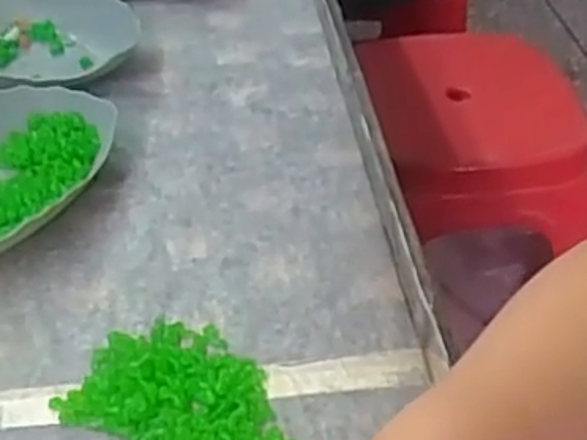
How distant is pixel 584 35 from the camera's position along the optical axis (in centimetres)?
193.9

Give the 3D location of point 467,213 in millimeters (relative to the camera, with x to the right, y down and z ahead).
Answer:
(186, -8, 1008)

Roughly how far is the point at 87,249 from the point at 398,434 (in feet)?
0.763

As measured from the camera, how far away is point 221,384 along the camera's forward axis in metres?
0.406

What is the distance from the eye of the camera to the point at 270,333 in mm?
436

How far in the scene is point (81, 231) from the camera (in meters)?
0.485

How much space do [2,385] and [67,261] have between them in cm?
7.9

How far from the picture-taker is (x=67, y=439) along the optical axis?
0.392 meters

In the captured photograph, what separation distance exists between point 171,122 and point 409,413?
29.2 cm

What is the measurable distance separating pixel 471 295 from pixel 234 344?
776mm

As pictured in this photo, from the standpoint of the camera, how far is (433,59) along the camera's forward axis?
1114 millimetres

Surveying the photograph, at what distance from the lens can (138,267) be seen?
465 mm

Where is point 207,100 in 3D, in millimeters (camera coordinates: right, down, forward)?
(-56, -77, 573)

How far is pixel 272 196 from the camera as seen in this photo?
50.7 centimetres

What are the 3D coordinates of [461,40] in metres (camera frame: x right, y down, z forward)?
(0.207, -0.226, 1.153)

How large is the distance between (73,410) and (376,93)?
72.5 centimetres

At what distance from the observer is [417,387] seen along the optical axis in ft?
1.367
